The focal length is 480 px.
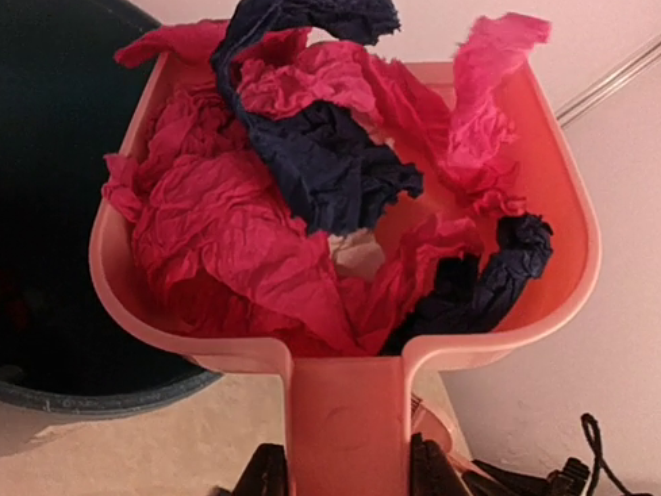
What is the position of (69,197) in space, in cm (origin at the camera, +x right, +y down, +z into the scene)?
(-20.1, -3.7, 33.0)

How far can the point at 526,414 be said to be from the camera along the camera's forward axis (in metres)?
0.810

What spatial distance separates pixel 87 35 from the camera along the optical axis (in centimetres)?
25.0

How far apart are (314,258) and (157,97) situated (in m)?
0.083

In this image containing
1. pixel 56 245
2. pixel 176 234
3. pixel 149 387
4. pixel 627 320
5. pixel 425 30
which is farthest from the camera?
pixel 627 320

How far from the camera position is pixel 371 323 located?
0.122m

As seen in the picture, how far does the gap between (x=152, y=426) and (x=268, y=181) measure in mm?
377

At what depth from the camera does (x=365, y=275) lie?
134mm

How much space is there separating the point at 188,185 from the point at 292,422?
0.071 meters

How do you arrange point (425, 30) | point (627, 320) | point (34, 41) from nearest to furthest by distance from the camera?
point (34, 41) → point (425, 30) → point (627, 320)

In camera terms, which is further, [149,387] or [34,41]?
[34,41]

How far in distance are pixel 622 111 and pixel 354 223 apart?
0.893 meters

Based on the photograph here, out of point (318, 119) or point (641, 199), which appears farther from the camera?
point (641, 199)

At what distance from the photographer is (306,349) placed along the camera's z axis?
0.387 feet

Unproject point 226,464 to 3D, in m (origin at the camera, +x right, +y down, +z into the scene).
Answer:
(-0.107, 0.223, 0.451)

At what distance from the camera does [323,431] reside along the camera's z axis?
0.283 feet

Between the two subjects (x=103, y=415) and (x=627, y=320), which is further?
(x=627, y=320)

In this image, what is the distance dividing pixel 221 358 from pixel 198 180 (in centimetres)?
5.2

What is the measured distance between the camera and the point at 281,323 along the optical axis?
11.9 cm

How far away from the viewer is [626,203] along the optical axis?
0.750m

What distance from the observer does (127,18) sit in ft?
0.833

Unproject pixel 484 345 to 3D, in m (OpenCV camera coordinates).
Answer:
(0.032, 0.021, 0.096)

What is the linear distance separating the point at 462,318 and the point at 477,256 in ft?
0.073
